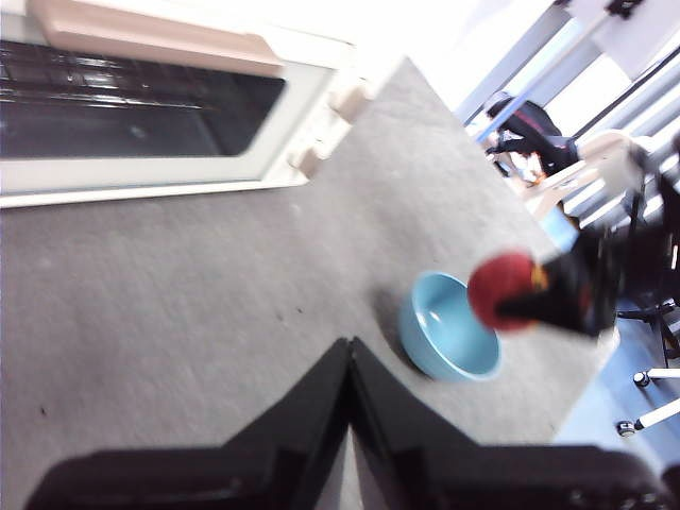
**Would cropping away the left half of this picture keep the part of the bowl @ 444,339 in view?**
Yes

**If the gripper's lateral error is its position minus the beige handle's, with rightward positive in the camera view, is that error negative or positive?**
Positive

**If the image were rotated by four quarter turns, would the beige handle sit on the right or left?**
Left

